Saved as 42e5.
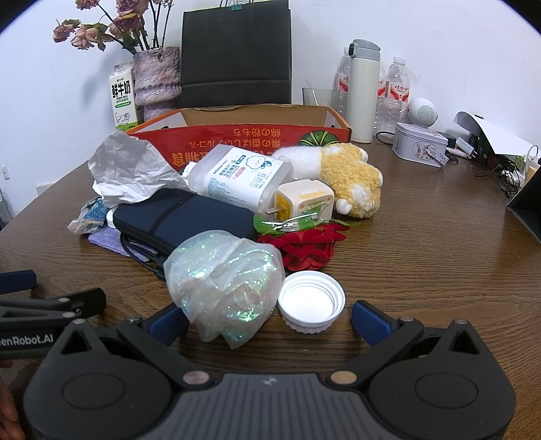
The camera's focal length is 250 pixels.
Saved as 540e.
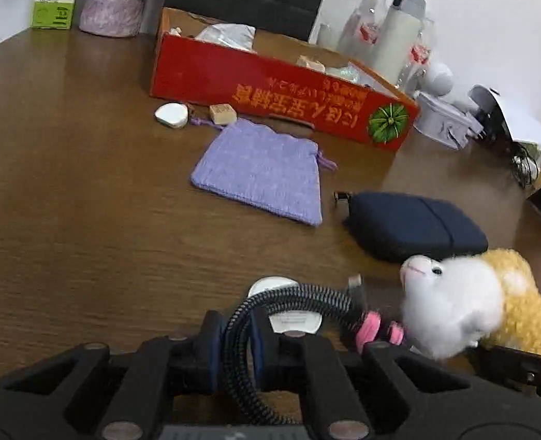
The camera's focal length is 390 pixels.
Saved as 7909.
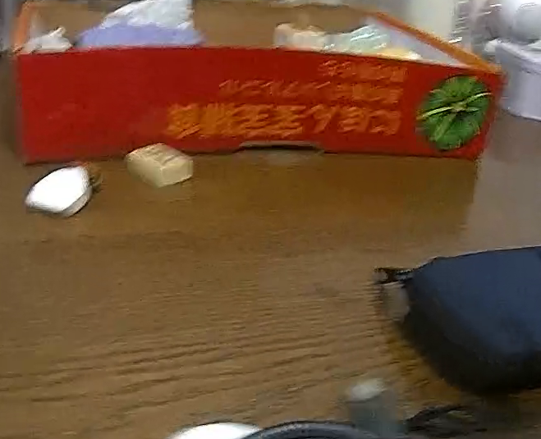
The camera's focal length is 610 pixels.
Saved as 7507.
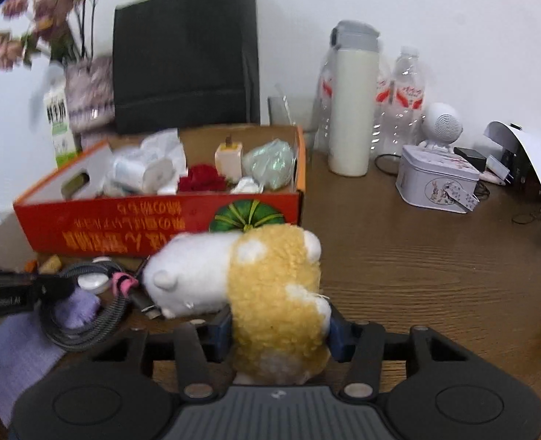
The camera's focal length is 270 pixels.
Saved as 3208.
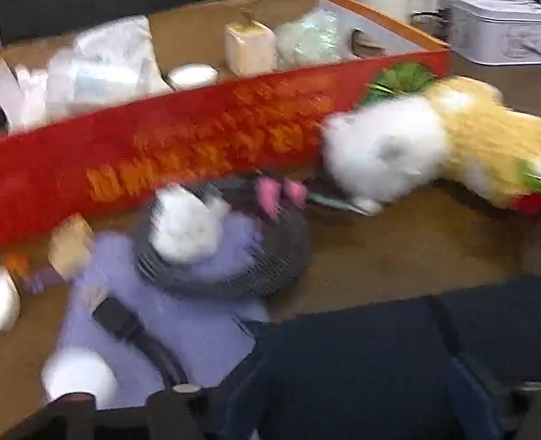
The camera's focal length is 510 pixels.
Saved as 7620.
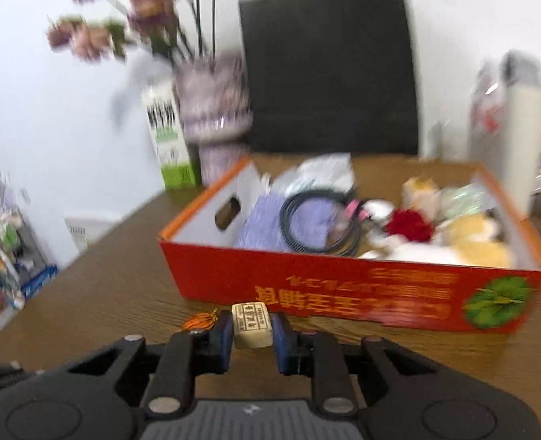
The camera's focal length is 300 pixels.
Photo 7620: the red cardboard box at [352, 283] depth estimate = 19.9 cm
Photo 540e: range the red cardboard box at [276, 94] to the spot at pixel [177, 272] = 26.6 cm
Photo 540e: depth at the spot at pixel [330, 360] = 8.8 cm
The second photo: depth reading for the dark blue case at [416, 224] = 27.9 cm
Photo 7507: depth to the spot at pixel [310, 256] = 13.7 cm
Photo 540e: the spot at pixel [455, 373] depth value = 7.8 cm
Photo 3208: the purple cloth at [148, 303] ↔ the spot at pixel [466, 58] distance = 42.6 cm
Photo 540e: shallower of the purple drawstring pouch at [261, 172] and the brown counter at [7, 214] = the brown counter
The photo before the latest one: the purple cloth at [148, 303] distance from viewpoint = 22.8 cm
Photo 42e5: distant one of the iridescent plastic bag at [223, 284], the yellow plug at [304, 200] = the yellow plug
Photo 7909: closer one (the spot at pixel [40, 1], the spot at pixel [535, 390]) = the spot at pixel [535, 390]
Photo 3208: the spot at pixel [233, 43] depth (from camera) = 43.0 cm
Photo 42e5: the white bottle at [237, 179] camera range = 20.8 cm
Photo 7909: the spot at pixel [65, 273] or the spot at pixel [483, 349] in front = the spot at pixel [483, 349]
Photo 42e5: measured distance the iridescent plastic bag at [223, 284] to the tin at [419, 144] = 46.4 cm
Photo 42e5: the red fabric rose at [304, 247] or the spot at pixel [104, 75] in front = the red fabric rose at [304, 247]
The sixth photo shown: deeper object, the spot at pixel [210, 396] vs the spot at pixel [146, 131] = the spot at pixel [146, 131]
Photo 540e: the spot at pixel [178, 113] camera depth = 33.2 cm
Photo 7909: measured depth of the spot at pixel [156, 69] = 33.7 cm
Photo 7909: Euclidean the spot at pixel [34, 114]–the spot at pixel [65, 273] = 12.4 cm
